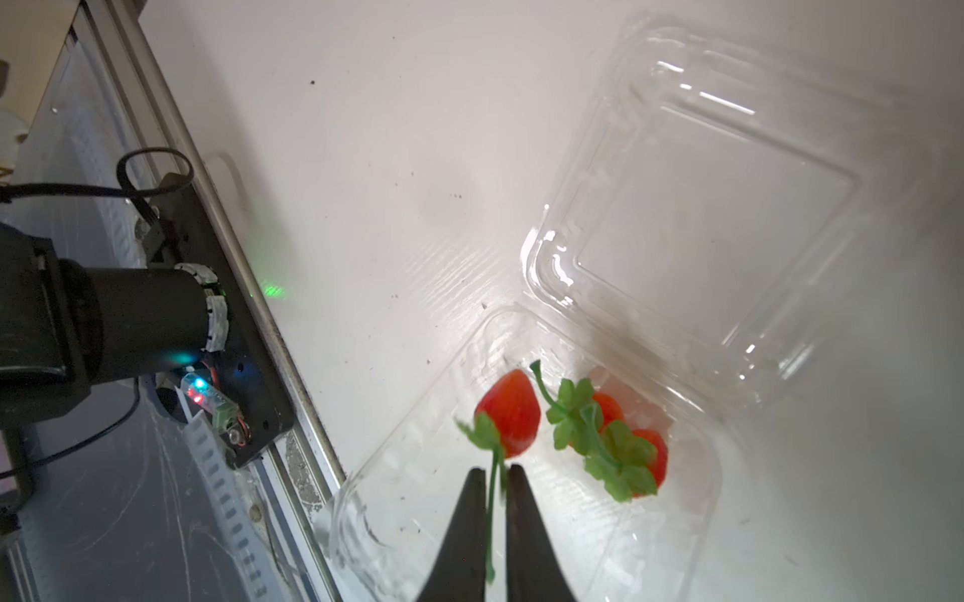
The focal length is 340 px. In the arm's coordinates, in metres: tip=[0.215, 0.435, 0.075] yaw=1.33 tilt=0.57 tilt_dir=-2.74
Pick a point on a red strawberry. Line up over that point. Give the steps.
Red strawberry: at (511, 412)
Where the gripper would land: (535, 414)
Error right in the image ≈ 0.002 m
Error up in the image ≈ 0.016 m
Image right, in the arm's axes = (cos(yaw), sin(yaw)) = (cos(1.33), sin(1.33)) = (0.238, 0.971)
Image up, in the arm's axes = (-sin(yaw), cos(yaw)) = (-0.971, 0.238)
Move = error right × image right + error up × image up = 0.002 × (0.238, 0.971) + 0.016 × (-0.971, 0.238) = (-0.015, 0.006) m
Target = tip + move = (0.215, 0.435) + (-0.015, 0.006) = (0.200, 0.441) m
Distance to move = √((-0.015)² + 0.006²) = 0.016 m
Already lined up (within 0.02 m)? 0.016 < 0.02, so yes
